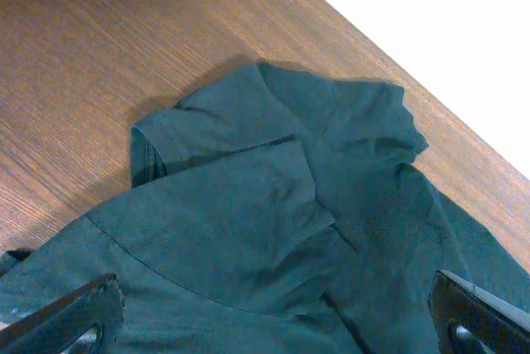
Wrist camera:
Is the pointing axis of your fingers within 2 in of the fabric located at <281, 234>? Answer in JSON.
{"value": false}
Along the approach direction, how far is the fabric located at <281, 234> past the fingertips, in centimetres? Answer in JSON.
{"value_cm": 21.5}
